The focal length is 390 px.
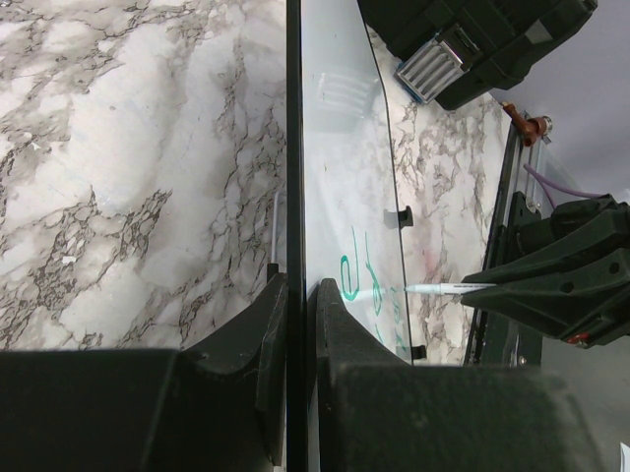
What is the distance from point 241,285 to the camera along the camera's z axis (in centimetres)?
33.0

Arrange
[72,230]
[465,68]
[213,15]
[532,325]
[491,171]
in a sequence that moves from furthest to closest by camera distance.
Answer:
[491,171], [465,68], [213,15], [532,325], [72,230]

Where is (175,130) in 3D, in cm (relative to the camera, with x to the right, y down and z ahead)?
(-12.4, -9.7, 33.5)

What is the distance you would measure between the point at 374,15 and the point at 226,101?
0.963ft

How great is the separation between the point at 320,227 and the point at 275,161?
24.1cm

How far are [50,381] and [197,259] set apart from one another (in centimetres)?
28.7

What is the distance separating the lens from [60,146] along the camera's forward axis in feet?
0.92

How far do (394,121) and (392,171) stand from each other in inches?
4.19

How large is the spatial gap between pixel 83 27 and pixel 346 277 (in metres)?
0.31

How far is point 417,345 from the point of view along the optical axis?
1.408 ft

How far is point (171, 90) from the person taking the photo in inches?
13.53

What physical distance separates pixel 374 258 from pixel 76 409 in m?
0.24

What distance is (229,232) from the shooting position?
338 mm

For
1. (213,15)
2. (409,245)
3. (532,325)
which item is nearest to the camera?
(532,325)

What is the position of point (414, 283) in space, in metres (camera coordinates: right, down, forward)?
(0.114, 0.051, 0.453)

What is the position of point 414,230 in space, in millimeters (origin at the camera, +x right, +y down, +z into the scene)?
(121, -13, 480)

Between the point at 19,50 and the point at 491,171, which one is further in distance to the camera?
the point at 491,171

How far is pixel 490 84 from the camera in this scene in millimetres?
528

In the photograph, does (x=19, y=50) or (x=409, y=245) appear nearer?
(x=19, y=50)

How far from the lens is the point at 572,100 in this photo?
0.71 metres

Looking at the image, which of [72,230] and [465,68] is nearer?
[72,230]

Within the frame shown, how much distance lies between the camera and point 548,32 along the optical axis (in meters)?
0.47

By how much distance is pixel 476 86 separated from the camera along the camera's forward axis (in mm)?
549
